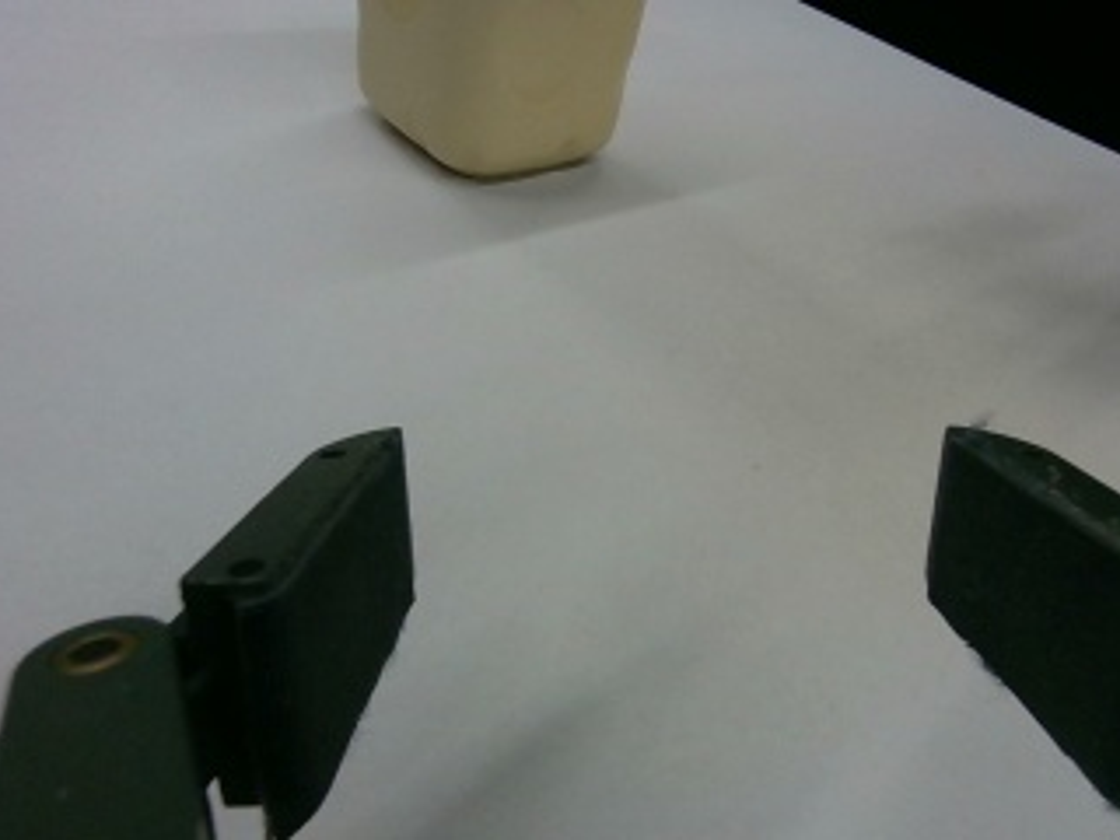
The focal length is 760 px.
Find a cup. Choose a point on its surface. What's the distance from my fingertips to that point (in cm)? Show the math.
Where the fingertips would meet: pixel (676, 470), depth ≈ 11.4 cm
Cup: pixel (502, 82), depth ≈ 24.8 cm
Forward = object depth - fingertip depth = 24.8 - 11.4 = 13.4 cm
Right of the fingertips ≈ -4.6 cm
Down from the fingertips ≈ -11.8 cm
Straight-line distance = √(forward² + right² + down²) = √(13.4² + (-4.6)² + (-11.8)²) = 18.4 cm
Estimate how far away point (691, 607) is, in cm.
16.5
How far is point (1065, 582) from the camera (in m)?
0.08
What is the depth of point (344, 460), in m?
0.09
